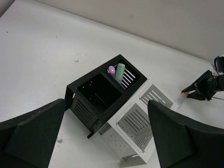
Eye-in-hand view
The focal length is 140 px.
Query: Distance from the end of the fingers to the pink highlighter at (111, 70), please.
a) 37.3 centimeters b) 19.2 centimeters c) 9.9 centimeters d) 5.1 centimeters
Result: b) 19.2 centimeters
